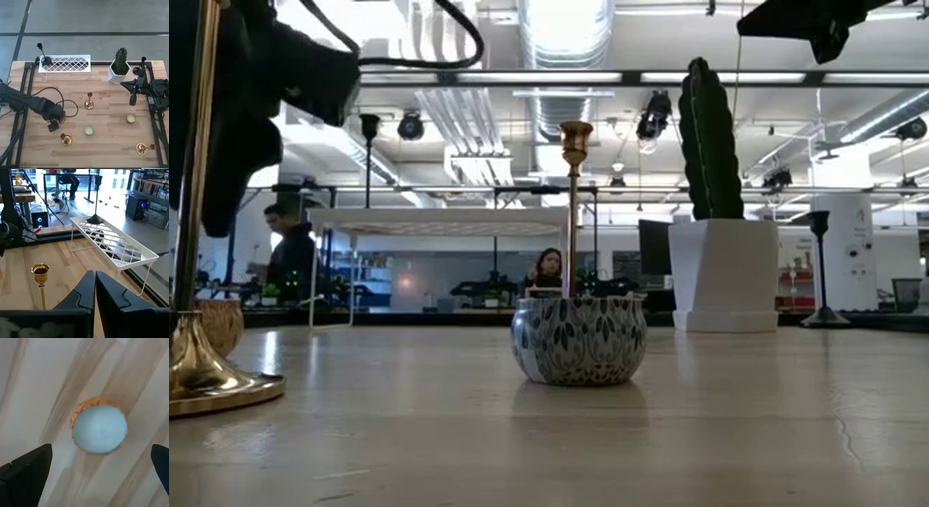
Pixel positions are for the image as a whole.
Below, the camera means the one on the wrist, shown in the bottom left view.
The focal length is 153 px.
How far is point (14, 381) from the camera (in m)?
0.167
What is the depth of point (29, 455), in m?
0.084
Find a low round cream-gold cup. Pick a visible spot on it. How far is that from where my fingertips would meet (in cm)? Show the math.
Where the fingertips would meet: at (102, 450), depth: about 11.0 cm
Low round cream-gold cup: at (100, 428), depth: about 15.9 cm
Ahead = object depth - fingertip depth = 15.9 - 11.0 = 4.9 cm
Right of the fingertips: about 0.2 cm
Down from the fingertips: about -1.4 cm
Total distance = sqrt(ahead^2 + right^2 + down^2) = sqrt(4.9^2 + 0.2^2 + (-1.4)^2) = 5.1 cm
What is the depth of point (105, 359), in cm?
16.5
